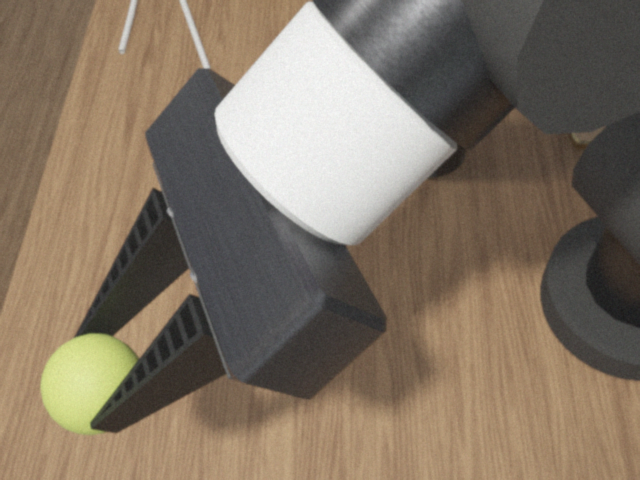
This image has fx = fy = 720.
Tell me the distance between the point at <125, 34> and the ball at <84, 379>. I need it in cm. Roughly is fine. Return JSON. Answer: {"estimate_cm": 55}
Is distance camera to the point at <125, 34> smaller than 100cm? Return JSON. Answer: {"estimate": true}
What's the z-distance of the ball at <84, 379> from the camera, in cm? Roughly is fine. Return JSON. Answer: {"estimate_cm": 27}
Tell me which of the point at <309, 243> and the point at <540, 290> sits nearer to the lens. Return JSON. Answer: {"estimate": "point at <309, 243>"}
